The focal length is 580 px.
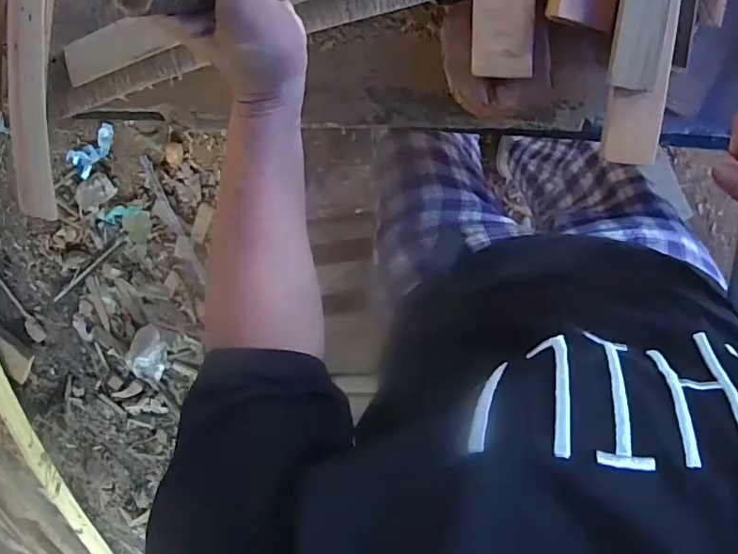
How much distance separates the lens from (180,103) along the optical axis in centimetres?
56.4

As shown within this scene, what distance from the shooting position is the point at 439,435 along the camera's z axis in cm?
23.4

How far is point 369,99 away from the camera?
1.718ft

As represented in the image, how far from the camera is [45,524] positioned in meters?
2.277

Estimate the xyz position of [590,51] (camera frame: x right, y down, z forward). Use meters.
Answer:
(0.197, -0.201, 0.464)

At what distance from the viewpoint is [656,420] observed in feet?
0.728

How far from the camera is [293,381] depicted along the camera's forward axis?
353 millimetres

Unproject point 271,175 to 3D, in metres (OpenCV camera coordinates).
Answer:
(-0.053, -0.053, 0.308)

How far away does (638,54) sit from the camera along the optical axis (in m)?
0.386

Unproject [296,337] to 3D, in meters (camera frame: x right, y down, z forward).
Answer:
(-0.045, 0.038, 0.358)

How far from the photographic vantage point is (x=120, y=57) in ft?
1.502

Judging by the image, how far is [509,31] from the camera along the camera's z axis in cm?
41.8
